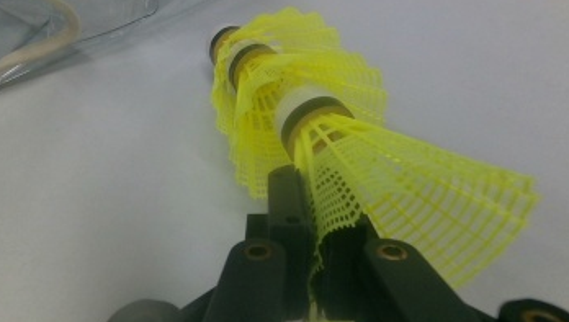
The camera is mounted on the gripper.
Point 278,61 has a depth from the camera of 122 millimeters.
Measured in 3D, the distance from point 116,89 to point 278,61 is 123 millimeters.
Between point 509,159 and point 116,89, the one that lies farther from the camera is point 116,89.
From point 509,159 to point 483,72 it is 62 millimeters.
